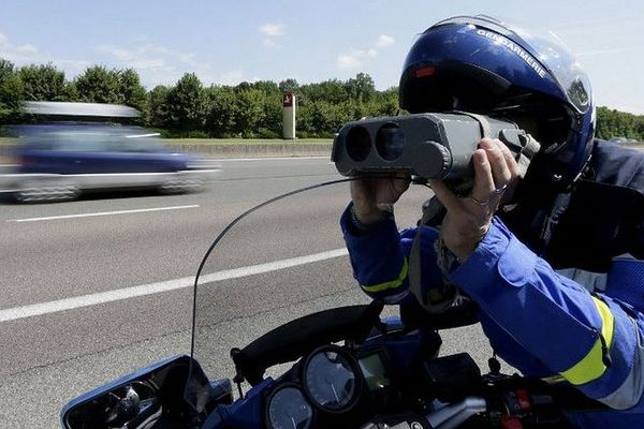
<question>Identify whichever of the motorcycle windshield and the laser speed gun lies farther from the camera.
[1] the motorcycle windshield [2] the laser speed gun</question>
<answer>[1]</answer>
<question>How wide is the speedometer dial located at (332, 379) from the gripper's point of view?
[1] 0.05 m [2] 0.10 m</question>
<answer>[2]</answer>
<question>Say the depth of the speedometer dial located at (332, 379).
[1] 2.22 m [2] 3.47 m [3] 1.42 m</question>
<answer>[3]</answer>
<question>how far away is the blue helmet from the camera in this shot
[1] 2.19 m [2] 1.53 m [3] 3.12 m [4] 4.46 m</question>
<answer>[2]</answer>
